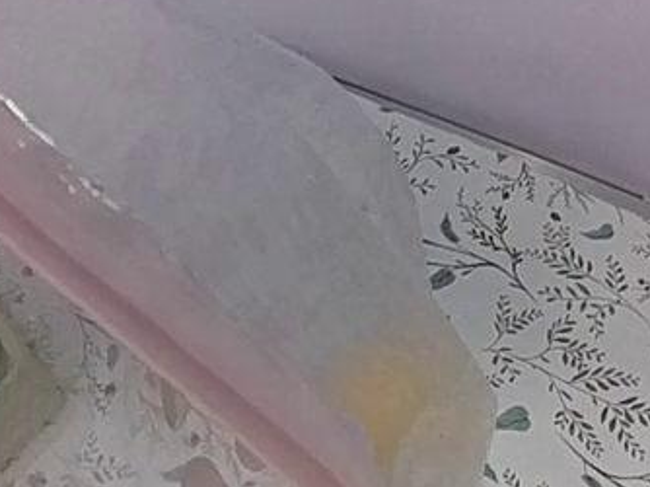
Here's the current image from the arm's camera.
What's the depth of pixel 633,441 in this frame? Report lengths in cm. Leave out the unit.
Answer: 40.6
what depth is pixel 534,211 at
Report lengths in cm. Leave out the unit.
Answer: 50.7
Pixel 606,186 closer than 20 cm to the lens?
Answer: no
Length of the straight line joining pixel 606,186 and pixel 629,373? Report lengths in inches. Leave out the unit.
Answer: 6.5
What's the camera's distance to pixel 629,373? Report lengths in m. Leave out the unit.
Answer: 0.431
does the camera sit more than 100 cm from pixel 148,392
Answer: no
